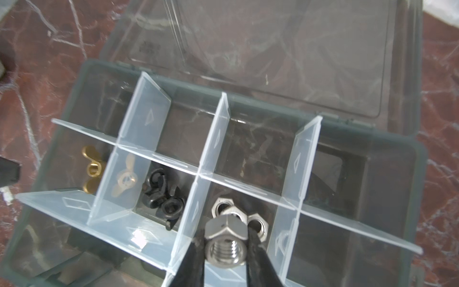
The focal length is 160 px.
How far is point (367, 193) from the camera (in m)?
0.15
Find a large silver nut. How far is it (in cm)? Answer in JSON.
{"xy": [236, 210], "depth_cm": 15.2}
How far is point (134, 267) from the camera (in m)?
0.17
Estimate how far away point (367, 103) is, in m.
0.17
